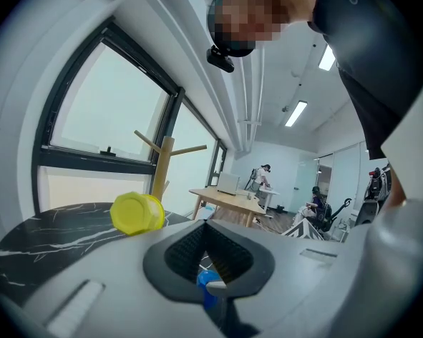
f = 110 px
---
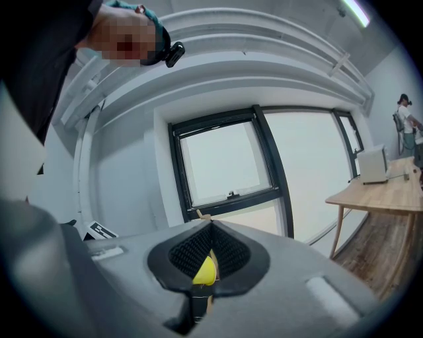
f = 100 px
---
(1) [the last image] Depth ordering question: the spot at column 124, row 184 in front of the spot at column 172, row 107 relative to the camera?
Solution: Yes.
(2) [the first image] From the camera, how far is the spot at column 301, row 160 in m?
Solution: Approximately 3.63 m.
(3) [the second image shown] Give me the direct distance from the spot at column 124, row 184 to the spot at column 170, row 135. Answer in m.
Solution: Approximately 0.59 m.
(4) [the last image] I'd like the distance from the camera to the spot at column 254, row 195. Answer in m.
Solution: Approximately 0.85 m.
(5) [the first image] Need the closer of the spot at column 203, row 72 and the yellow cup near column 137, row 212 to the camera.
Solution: The yellow cup near column 137, row 212.
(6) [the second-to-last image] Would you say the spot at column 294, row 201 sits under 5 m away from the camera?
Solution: Yes.
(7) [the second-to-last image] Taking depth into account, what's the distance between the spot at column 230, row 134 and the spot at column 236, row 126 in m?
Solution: Approximately 0.26 m.
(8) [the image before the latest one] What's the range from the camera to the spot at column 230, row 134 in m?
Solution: Approximately 2.41 m.
